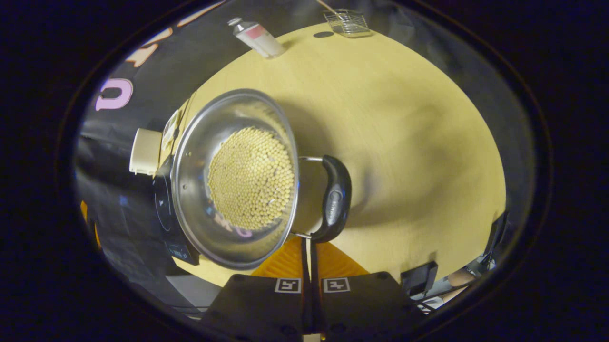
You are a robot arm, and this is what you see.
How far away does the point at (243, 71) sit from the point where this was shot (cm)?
30.1 cm.
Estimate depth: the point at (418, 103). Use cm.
15.4 cm.
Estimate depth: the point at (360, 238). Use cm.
17.1 cm.
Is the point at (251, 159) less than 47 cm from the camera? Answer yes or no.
Yes.
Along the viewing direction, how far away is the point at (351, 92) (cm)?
19.4 cm.
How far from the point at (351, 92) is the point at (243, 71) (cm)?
31.7 cm.
